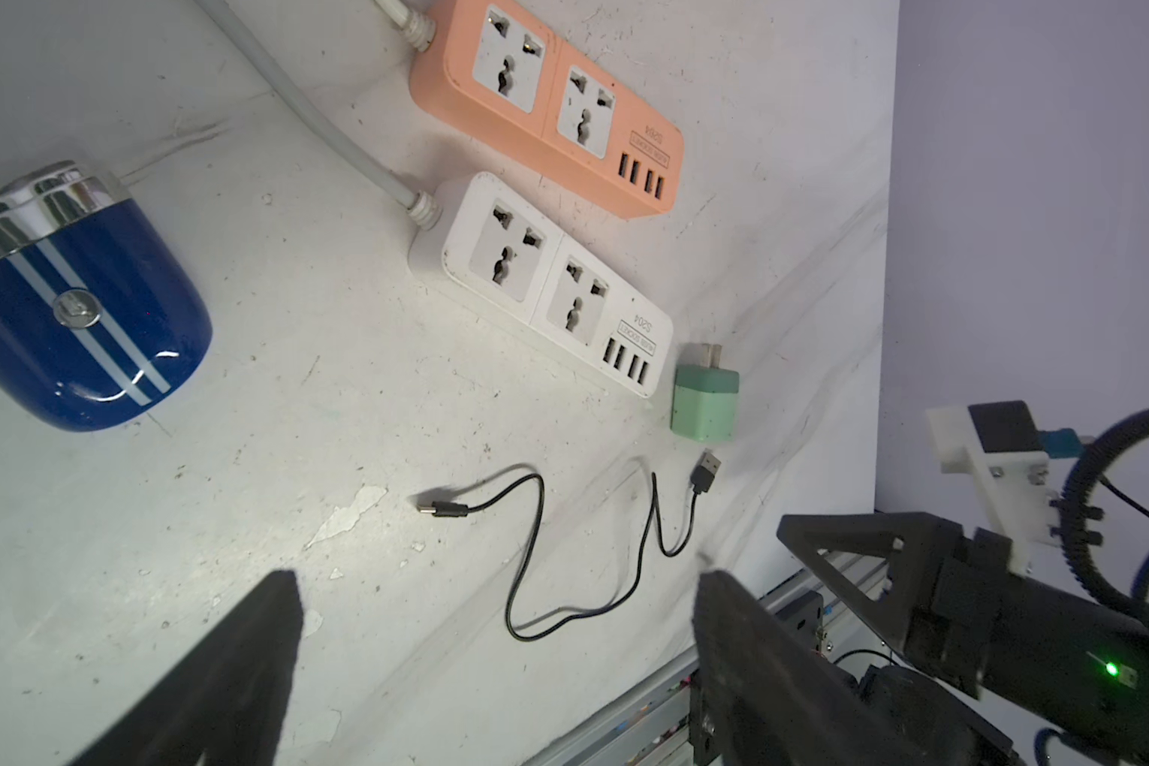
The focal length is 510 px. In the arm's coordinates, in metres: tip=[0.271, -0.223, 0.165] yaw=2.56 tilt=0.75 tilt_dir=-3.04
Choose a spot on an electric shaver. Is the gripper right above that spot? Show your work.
Electric shaver: pixel (61, 315)
Going straight down, the gripper lands at: (304, 435)
Offset right in the image ≈ -0.073 m
Offset up in the image ≈ 0.050 m
Image right, in the arm's axes = (cos(yaw), sin(yaw)) = (cos(2.56), sin(2.56)) = (-0.836, 0.549)
Image up, in the arm's axes = (-sin(yaw), cos(yaw)) = (-0.549, -0.836)
Move = offset right × image right + offset up × image up = -0.073 × (-0.836, 0.549) + 0.050 × (-0.549, -0.836) = (0.034, -0.082) m
Target = tip + move = (0.271, -0.223) + (0.034, -0.082) = (0.305, -0.305) m
Distance to move = √(0.034² + (-0.082)²) = 0.089 m
Lined up (within 0.02 m)? 0.089 ≥ 0.02, so no
